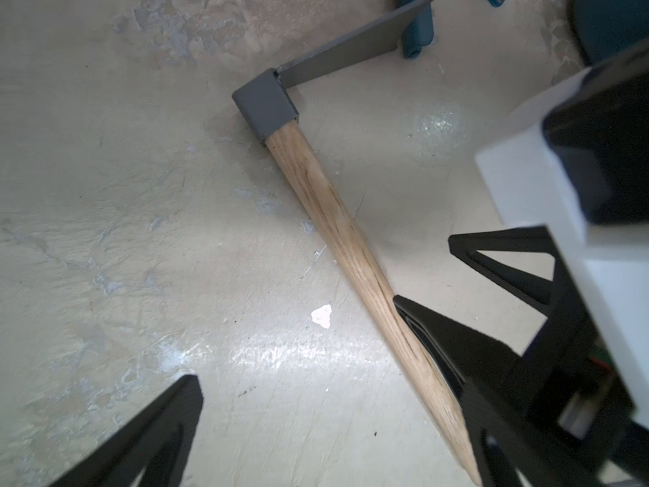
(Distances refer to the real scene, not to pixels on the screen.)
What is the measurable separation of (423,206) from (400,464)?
0.695 ft

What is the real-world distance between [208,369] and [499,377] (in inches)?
7.11

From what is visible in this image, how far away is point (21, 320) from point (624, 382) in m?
0.290

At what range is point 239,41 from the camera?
0.186 meters

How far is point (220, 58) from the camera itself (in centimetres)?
18.5

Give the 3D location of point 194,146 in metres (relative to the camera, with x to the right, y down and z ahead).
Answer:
(-0.087, -0.062, 0.186)

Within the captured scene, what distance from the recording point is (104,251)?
18.0 cm

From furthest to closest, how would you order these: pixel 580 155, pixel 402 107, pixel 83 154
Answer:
pixel 402 107, pixel 83 154, pixel 580 155

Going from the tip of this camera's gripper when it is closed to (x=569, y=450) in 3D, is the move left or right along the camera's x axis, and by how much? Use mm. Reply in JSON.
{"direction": "right", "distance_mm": 66}

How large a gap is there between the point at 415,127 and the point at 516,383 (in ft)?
0.607

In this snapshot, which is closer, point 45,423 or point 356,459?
point 45,423

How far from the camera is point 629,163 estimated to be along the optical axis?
0.050m

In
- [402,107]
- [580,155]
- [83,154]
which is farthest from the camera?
[402,107]

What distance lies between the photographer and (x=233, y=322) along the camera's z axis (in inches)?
7.88

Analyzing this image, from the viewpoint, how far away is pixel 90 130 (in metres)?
0.173

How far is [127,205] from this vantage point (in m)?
0.181

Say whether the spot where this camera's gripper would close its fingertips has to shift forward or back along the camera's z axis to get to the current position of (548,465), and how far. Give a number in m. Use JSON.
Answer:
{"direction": "back", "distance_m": 0.036}

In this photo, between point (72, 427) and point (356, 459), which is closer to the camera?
point (72, 427)

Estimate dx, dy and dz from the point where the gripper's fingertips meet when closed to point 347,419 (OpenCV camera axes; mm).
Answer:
(15, 86, 129)

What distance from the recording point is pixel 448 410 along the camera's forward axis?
223 millimetres

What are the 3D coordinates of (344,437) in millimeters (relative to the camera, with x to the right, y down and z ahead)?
(17, 149, 226)

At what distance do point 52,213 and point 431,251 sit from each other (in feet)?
0.870

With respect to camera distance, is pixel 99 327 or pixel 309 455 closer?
pixel 99 327

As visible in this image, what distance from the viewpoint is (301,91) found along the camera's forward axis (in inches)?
7.77

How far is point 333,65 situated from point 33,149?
7.59 inches

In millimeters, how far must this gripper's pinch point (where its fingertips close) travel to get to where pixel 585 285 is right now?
79

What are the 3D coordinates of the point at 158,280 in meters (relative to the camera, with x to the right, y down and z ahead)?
(-0.111, 0.023, 0.188)
